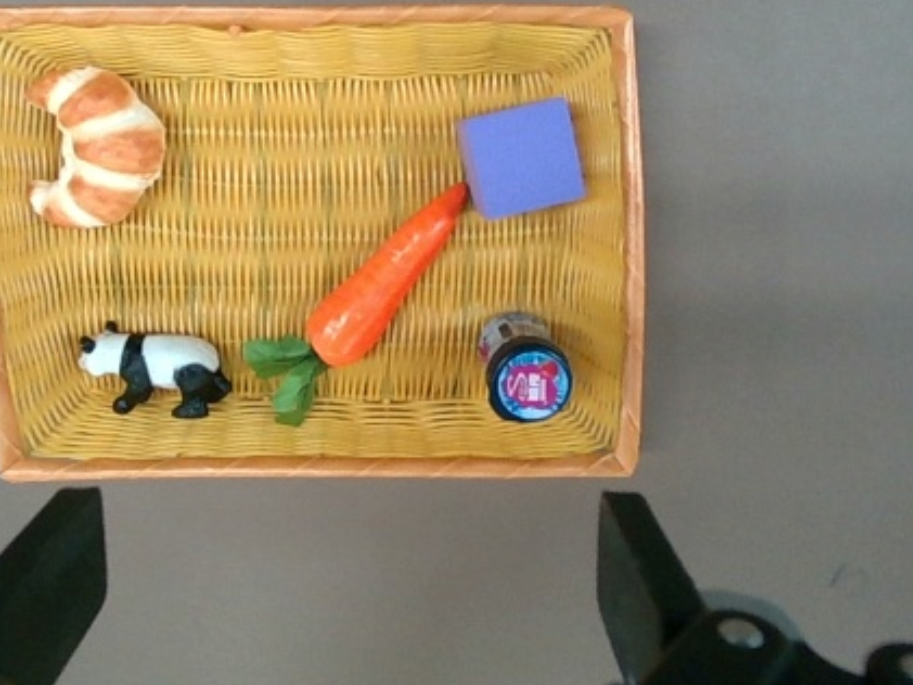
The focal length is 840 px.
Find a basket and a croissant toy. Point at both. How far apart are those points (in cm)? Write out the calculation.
Basket: pixel (306, 118), depth ≈ 54.5 cm
Croissant toy: pixel (116, 137), depth ≈ 49.8 cm
Offset in the image plane ≈ 10.9 cm
Depth offset = 54.5 - 49.8 = 4.7 cm
Straight-line distance = √(offset in the image plane² + depth offset²) = √(10.9² + 4.7²) = 11.9 cm
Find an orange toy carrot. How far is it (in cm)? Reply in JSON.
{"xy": [350, 321], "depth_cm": 51.9}
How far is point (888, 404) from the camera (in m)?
0.578
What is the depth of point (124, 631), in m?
0.589
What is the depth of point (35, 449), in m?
0.516
